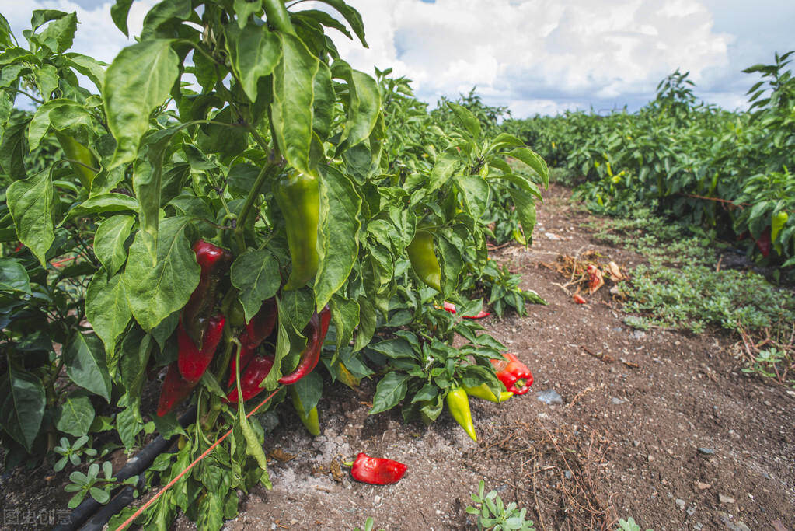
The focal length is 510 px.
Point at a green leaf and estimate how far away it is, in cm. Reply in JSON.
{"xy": [337, 233], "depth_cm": 50.7}
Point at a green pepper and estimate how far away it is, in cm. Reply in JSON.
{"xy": [301, 222], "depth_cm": 54.1}
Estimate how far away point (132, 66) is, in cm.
42.6
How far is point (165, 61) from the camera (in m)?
0.440
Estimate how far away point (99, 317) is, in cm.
62.8
